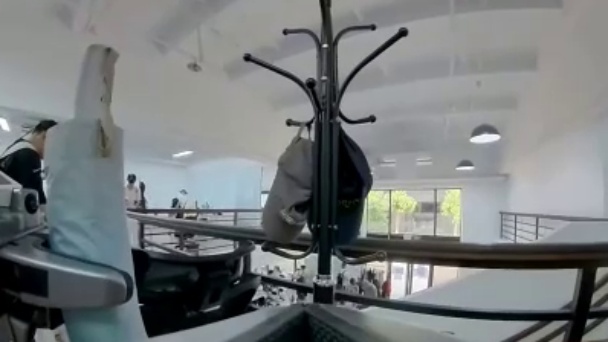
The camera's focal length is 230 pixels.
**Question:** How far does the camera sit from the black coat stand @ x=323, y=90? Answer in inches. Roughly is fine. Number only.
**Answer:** 20

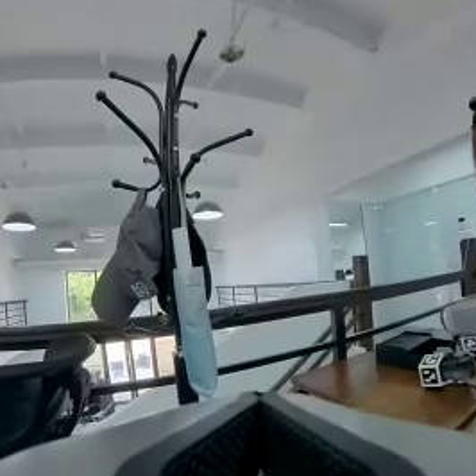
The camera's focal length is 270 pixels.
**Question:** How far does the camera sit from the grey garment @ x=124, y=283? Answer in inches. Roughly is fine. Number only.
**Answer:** 20

